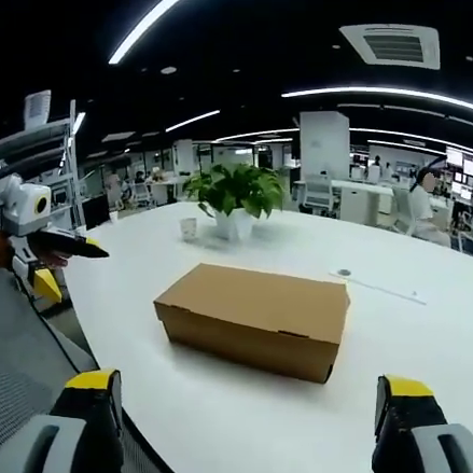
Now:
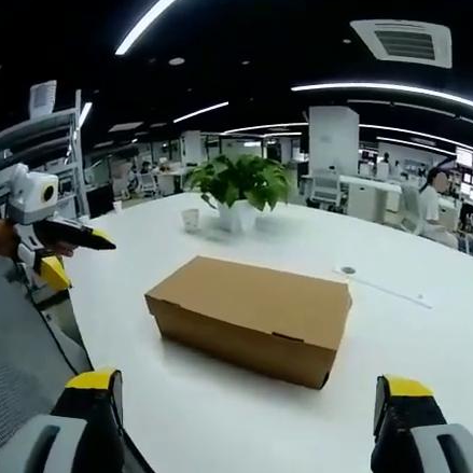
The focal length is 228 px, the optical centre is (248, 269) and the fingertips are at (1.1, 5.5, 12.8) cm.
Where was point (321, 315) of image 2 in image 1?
[322, 314]
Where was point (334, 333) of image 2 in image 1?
[335, 329]
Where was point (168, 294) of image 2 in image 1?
[176, 300]
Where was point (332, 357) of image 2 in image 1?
[335, 351]
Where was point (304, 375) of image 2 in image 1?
[309, 370]
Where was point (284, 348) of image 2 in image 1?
[289, 345]
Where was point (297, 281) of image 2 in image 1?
[297, 284]
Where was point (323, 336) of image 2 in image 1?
[325, 332]
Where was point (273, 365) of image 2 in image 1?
[278, 362]
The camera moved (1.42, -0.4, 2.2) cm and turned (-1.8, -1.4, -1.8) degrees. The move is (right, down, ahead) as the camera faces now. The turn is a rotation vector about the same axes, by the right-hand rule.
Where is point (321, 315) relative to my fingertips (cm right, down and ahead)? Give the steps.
Match in image 1: (322, 314)
Lens distortion: small
With the camera's turn undone = (322, 314) rotated by (1.8, 1.4, 1.8) degrees = (326, 309)
Parallax in y = 309 - 315 = -6 px, too small to triangulate
Depth ≈ 28.7 cm
Right of the camera ≈ 9.7 cm
Down from the camera ≈ 6.0 cm
Offset = (right, down, depth) - fingertips = (9.7, 6.0, 28.7) - (1.1, 5.5, 12.8) = (8.6, 0.5, 15.9) cm
Would closing now pinch that exact spot? no
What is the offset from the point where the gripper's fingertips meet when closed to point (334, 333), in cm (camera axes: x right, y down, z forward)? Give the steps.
Match in image 1: (335, 329)
Lens distortion: small
With the camera's turn undone = (335, 329) rotated by (1.8, 1.4, 1.8) degrees = (339, 325)
Parallax in y = 325 - 333 = -8 px, too small to triangulate
Depth ≈ 25.4 cm
Right of the camera ≈ 10.4 cm
Down from the camera ≈ 7.7 cm
Offset = (right, down, depth) - fingertips = (10.4, 7.7, 25.4) - (1.1, 5.5, 12.8) = (9.3, 2.2, 12.6) cm
Would closing now pinch that exact spot? no
